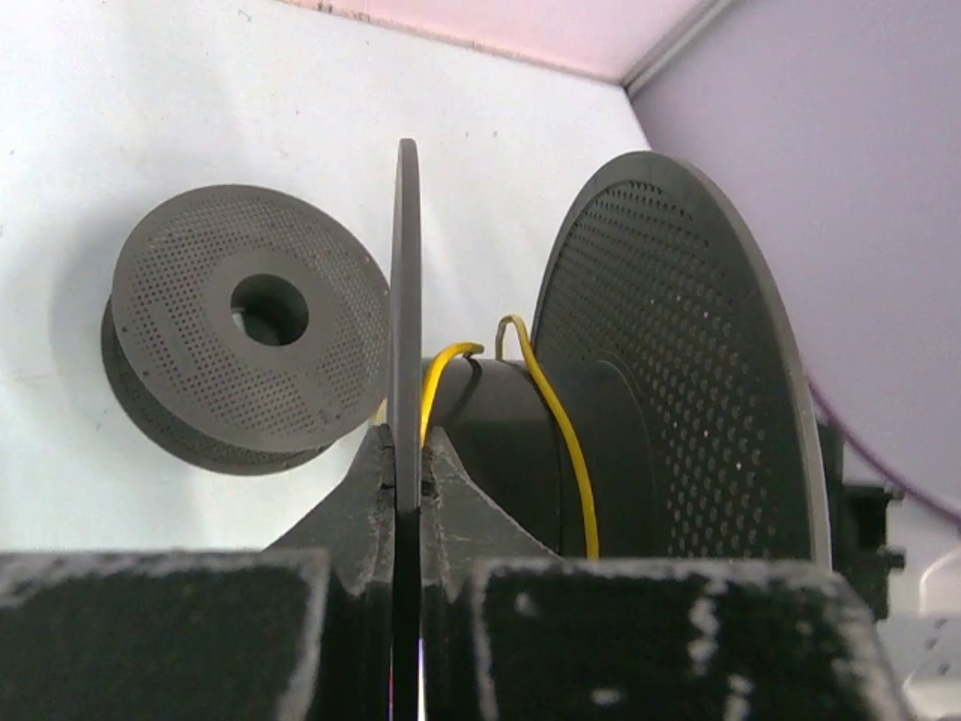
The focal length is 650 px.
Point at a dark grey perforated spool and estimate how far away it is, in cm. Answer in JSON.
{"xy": [248, 389], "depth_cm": 40.6}
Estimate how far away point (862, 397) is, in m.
0.779
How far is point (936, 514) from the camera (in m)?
0.391
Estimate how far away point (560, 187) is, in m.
0.779
